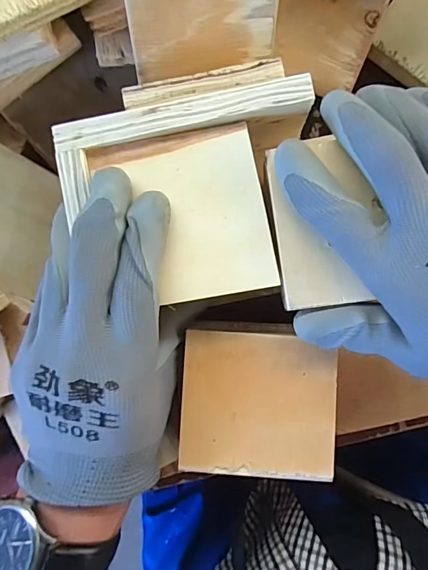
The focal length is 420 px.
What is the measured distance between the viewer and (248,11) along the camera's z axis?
22.5 cm

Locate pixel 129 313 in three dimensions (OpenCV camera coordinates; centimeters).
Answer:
(-4.1, 1.3, 21.0)

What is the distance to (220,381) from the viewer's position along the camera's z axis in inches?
10.11

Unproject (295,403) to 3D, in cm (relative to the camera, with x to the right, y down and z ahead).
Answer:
(4.9, 6.9, 25.5)

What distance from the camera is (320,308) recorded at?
0.747 feet

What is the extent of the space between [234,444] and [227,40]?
0.781 ft

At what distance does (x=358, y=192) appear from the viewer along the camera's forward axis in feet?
0.69

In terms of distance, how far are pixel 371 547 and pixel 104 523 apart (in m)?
0.21

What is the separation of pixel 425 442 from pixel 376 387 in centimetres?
17.4

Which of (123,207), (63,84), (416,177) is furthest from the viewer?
(63,84)

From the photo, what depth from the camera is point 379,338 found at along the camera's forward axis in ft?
0.72

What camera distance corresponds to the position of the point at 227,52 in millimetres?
242

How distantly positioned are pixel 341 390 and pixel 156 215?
17.7 centimetres

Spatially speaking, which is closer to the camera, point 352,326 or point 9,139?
point 352,326

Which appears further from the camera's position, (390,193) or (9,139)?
(9,139)

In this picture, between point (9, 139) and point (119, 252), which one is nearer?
point (119, 252)

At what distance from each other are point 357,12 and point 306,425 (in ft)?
0.86

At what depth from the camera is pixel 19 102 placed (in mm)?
274

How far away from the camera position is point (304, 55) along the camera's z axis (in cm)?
26.8

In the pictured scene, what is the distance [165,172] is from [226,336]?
4.02 inches

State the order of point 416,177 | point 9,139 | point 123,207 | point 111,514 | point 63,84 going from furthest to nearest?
point 9,139 > point 63,84 > point 111,514 > point 123,207 > point 416,177

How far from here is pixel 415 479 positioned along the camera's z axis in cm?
40.9

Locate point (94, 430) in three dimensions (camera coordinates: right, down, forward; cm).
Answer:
(-5.8, 7.0, 21.6)
